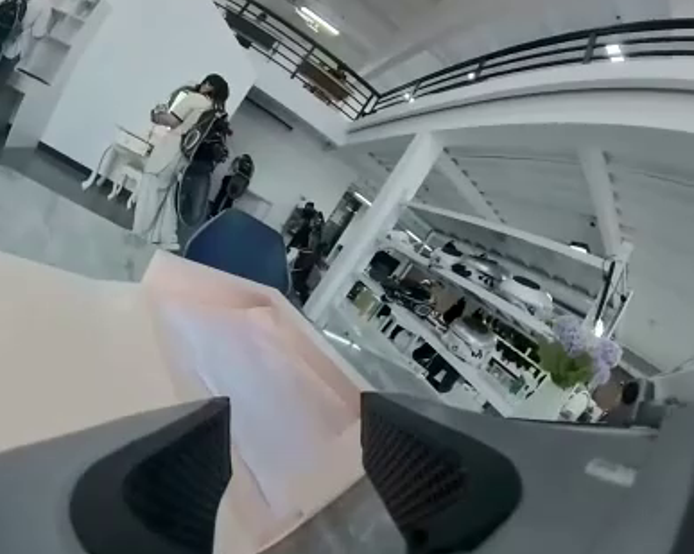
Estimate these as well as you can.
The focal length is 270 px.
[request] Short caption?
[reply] Gripper view of a tilted workspace
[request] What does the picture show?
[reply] A tilted view past two dark gripper fingers shows a pale pinkish surface, a blue chair back, people standing, cluttered white shelves and purple flowers in a large white room with a railed upper level.
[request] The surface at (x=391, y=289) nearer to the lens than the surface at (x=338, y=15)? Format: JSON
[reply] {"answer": true}
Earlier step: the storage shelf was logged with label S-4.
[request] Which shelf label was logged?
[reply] S-4
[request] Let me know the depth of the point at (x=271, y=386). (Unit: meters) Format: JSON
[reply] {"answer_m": 0.29}
